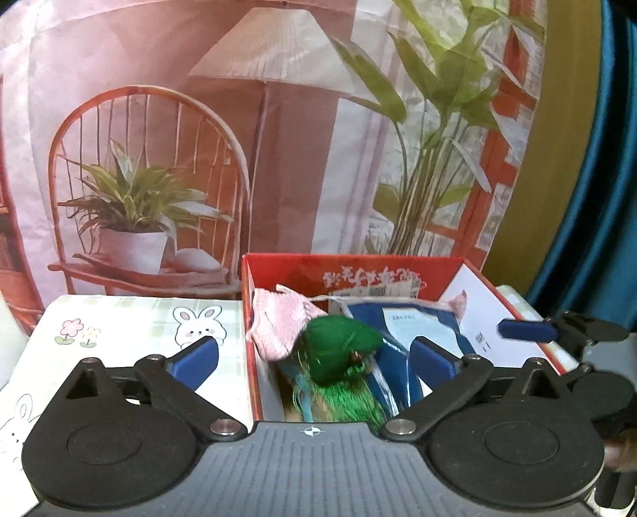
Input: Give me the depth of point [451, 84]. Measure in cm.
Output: 36.8 centimeters
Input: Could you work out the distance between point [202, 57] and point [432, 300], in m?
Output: 0.480 meters
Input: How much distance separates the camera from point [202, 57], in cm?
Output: 31.6 centimeters
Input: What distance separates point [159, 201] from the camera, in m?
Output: 0.432 meters
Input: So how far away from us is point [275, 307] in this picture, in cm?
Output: 28.9 centimeters
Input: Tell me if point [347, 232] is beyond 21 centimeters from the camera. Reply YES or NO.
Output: YES
